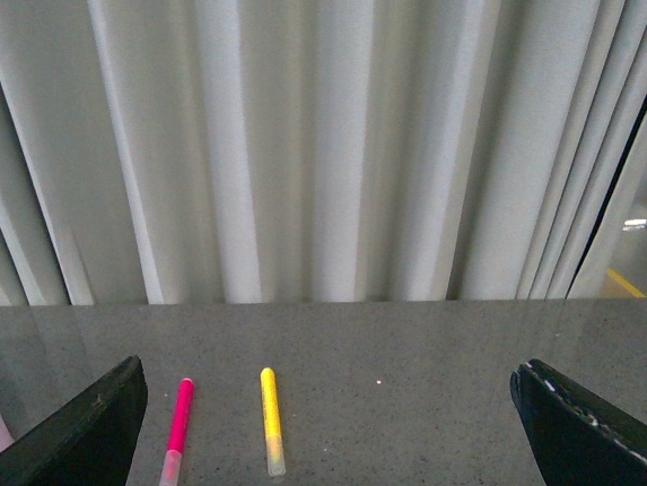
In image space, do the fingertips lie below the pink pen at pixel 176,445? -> No.
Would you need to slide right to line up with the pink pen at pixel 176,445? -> No
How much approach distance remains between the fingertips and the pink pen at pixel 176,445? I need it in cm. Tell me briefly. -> 20.9cm.
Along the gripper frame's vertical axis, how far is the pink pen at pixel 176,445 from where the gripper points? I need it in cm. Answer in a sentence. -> The gripper should go 28.7cm down.
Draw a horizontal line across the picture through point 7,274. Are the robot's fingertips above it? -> No.
